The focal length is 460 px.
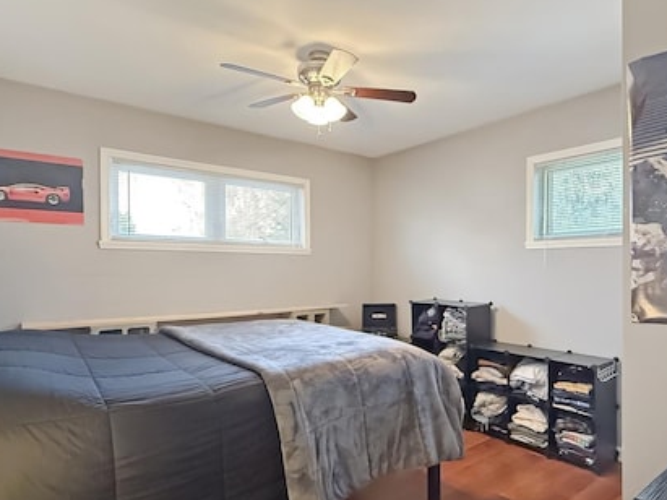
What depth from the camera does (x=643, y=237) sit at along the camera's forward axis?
148 centimetres

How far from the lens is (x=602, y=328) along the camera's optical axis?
2.92 meters

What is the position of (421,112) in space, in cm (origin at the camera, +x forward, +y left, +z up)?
(359, -69, 103)

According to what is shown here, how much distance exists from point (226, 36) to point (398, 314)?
9.64ft

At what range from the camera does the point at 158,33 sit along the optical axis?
2.60 metres

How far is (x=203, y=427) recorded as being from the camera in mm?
1573

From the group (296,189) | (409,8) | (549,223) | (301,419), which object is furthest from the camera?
(296,189)

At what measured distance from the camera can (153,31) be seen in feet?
8.50

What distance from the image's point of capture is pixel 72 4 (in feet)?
7.83

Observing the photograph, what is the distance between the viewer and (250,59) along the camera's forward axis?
9.25ft

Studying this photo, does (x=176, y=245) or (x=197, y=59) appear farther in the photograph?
(x=176, y=245)

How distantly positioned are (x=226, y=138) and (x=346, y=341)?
7.87ft

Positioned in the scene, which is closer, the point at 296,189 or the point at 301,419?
the point at 301,419

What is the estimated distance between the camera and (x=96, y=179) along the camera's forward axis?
11.7 ft

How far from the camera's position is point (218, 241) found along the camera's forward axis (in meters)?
4.06

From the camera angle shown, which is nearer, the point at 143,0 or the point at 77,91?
the point at 143,0

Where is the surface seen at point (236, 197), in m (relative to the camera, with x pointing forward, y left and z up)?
(4.20, 0.83, 0.44)

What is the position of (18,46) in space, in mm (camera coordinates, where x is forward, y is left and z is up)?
(2849, 1706, 1092)

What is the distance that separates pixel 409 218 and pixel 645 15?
3.03 metres

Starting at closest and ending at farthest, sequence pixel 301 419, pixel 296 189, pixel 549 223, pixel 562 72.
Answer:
pixel 301 419 < pixel 562 72 < pixel 549 223 < pixel 296 189

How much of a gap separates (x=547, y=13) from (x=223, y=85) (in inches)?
78.8

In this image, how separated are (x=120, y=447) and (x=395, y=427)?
45.0 inches

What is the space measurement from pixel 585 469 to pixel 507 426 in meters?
0.63
